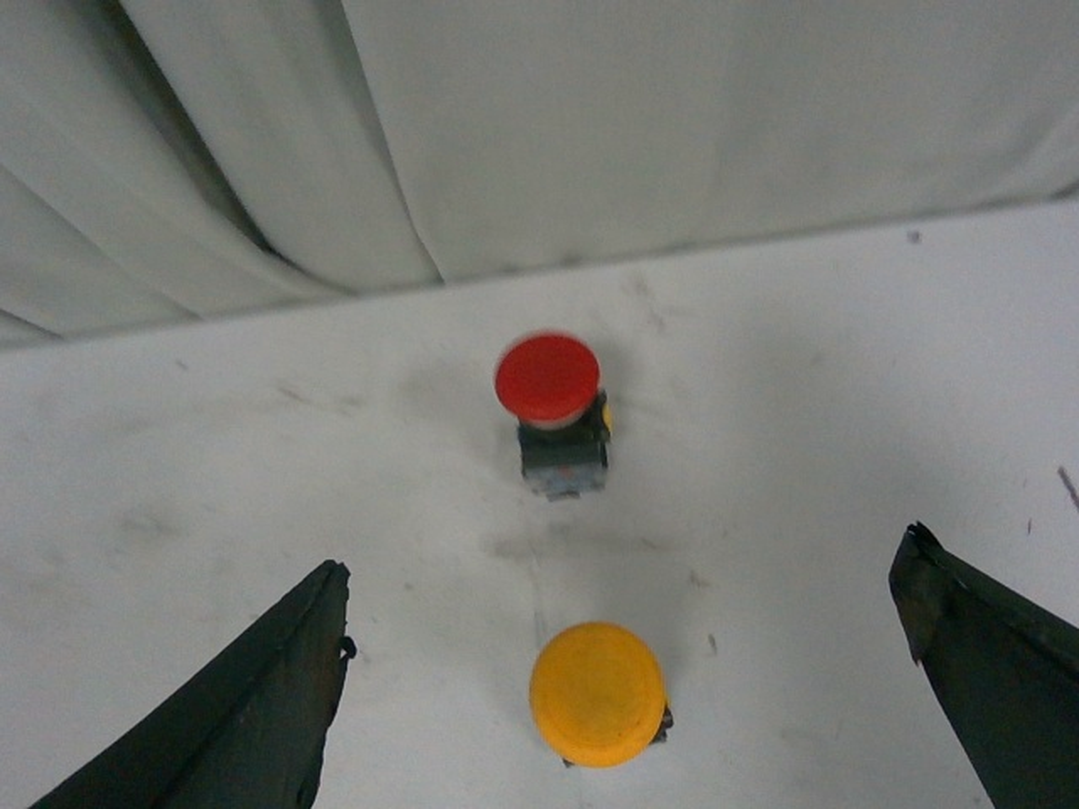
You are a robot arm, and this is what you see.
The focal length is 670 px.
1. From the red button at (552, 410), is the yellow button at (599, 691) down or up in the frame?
Down.
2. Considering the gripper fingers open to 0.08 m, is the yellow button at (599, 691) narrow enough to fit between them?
Yes.
